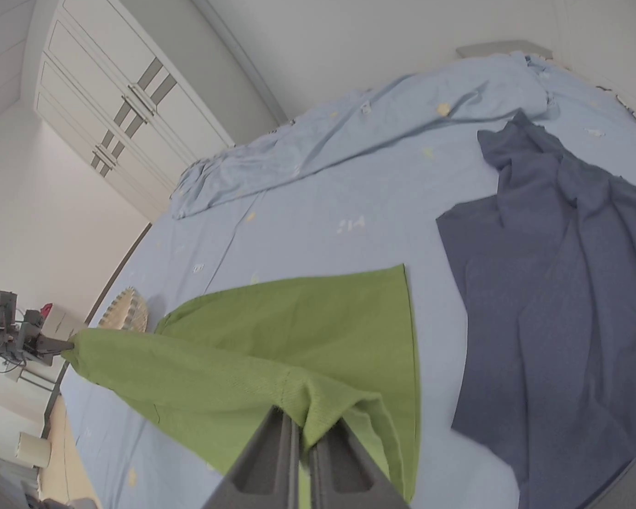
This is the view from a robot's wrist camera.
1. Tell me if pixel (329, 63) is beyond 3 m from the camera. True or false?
False.
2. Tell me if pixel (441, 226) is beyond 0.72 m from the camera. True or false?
False.
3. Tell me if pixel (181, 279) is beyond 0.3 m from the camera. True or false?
True.
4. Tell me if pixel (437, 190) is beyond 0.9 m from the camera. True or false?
False.
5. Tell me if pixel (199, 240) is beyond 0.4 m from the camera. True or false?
True.
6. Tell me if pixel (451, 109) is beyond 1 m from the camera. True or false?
False.
